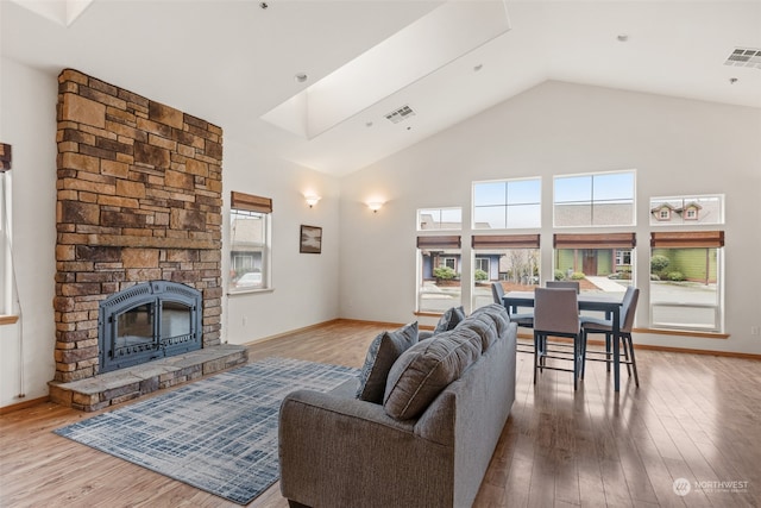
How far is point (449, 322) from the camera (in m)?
2.75
